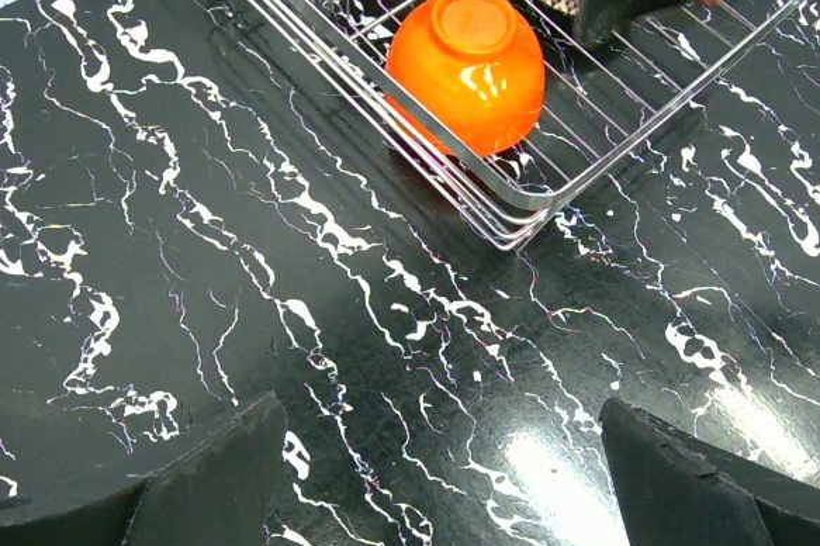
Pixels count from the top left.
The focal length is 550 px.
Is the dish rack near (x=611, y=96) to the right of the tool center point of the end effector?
Yes.
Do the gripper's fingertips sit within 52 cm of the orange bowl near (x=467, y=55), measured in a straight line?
Yes.
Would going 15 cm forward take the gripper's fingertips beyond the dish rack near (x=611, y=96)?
No.
